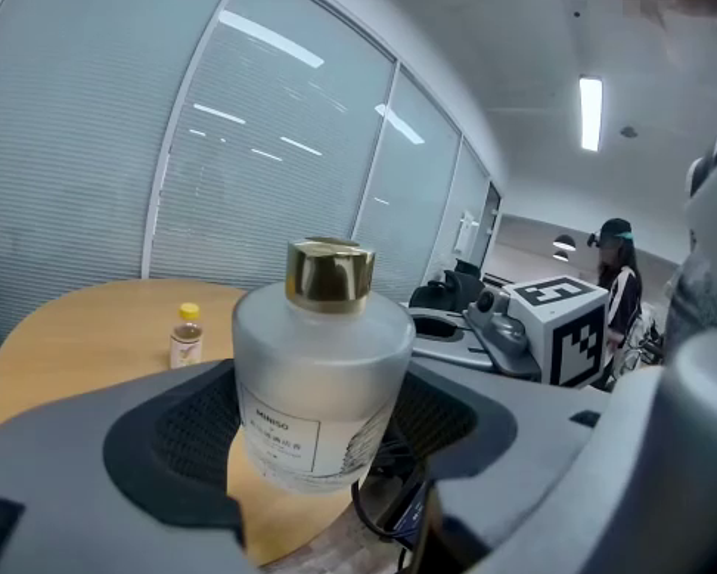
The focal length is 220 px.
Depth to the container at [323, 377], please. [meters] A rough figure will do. 0.06 meters from the camera.
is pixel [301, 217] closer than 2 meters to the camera yes
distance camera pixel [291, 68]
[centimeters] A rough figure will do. That's 72 centimeters.
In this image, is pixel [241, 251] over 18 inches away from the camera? yes
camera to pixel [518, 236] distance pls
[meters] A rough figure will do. It's roughly 3.92 meters from the lens.
